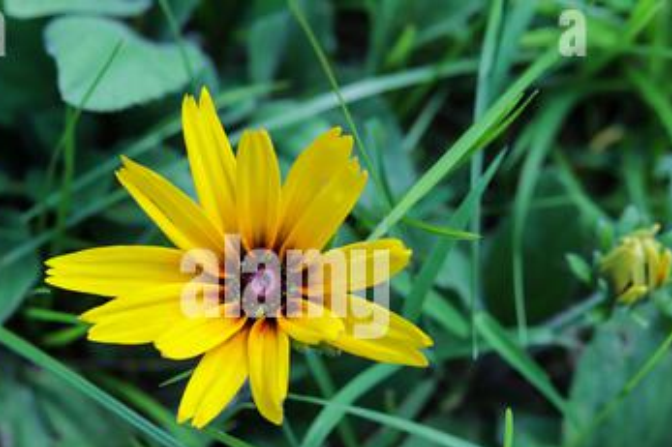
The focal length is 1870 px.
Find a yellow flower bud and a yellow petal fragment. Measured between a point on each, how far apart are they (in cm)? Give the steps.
Yellow flower bud: pixel (638, 266), depth: about 43.0 cm
Yellow petal fragment: pixel (210, 161), depth: about 38.9 cm
Offset across the image: about 9.9 cm
Depth offset = 43.0 - 38.9 = 4.1 cm
Straight-line distance = sqrt(offset across the image^2 + depth offset^2) = sqrt(9.9^2 + 4.1^2) = 10.7 cm
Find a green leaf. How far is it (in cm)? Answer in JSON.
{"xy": [630, 415], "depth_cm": 47.4}
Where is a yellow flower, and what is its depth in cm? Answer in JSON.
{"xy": [248, 271], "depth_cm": 40.2}
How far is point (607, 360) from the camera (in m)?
0.471
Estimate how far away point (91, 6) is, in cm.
46.2
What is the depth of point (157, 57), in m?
0.460
